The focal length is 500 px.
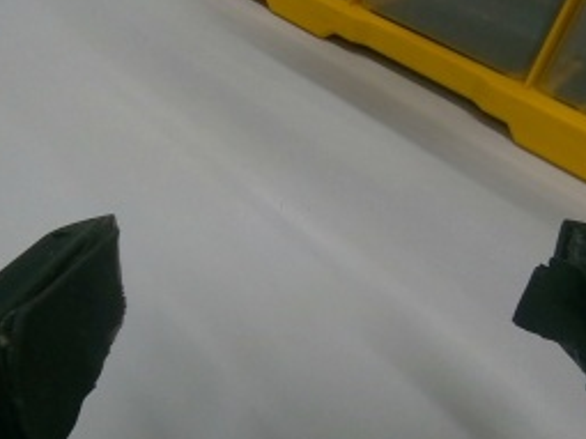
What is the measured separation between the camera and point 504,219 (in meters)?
0.220

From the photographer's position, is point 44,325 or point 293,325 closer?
point 44,325

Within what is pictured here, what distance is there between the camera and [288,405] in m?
0.146

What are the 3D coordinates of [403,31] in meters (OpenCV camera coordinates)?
(0.064, -0.110, 0.292)

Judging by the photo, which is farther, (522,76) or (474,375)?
(522,76)

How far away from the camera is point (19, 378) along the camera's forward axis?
0.060 m

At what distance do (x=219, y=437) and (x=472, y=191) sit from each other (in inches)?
6.19

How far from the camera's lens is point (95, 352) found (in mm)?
80

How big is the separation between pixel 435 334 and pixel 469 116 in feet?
0.505

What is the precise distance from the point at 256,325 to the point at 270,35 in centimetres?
21.9

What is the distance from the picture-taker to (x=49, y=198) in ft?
0.633

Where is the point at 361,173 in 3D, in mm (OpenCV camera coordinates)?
(31, -21, 230)

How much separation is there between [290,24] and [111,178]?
0.628 ft

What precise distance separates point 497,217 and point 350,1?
0.170 metres

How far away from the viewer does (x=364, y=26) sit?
0.990 feet

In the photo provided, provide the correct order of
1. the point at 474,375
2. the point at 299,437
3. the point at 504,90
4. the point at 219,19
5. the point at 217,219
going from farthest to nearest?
1. the point at 219,19
2. the point at 504,90
3. the point at 217,219
4. the point at 474,375
5. the point at 299,437

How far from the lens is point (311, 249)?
19.2cm

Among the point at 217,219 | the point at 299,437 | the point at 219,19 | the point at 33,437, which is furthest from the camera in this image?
the point at 219,19

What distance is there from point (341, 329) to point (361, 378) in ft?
0.059

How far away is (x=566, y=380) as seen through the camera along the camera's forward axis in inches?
6.49

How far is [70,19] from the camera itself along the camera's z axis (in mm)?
303

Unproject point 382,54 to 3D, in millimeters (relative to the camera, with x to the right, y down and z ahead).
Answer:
(58, -107, 323)

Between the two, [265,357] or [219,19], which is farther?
[219,19]
